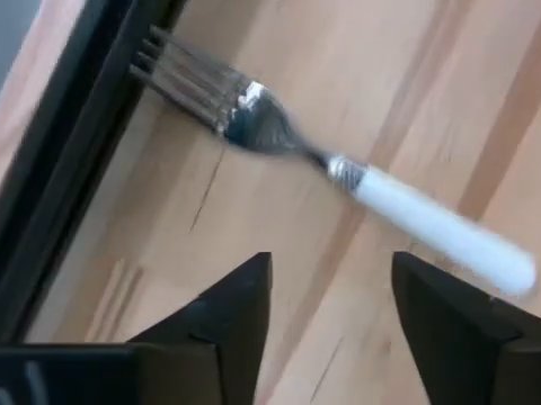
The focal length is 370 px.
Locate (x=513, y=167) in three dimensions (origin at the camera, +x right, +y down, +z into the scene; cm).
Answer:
(9.1, -1.3, 12.8)

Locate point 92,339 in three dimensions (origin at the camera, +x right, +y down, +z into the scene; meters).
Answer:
(-0.064, 0.050, 0.137)

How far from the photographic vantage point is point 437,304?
75 mm

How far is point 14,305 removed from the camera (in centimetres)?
12.3

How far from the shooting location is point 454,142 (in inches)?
5.03

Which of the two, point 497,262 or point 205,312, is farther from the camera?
point 497,262

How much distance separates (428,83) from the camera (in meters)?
0.126

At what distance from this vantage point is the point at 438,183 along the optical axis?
5.09 inches

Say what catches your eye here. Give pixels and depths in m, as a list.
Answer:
- white-handled fork [329, 169]: 0.130 m
- dark frame rail [64, 169]: 0.121 m

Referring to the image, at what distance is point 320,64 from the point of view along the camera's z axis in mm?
127

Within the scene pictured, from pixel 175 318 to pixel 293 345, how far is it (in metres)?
0.082

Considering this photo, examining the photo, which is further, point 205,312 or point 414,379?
point 414,379

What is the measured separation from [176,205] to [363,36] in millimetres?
89

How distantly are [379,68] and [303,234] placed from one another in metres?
0.065

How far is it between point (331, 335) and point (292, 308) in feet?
0.061

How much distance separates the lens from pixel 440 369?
0.245ft

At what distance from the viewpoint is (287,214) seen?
0.132 metres

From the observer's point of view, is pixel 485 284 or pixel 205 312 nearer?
pixel 205 312
